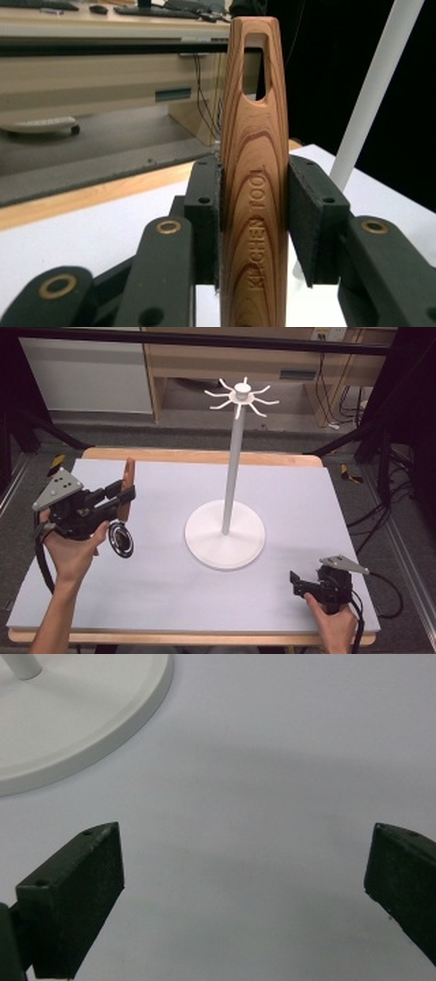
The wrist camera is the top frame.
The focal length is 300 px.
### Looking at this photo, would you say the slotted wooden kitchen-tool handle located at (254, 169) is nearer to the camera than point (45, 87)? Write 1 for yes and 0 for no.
1

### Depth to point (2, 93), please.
~4.0 feet.

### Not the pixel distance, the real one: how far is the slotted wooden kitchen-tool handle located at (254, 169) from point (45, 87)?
~4.8 feet.

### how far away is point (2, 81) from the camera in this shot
~3.9 feet.

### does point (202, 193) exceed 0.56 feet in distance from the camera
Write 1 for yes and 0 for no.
0

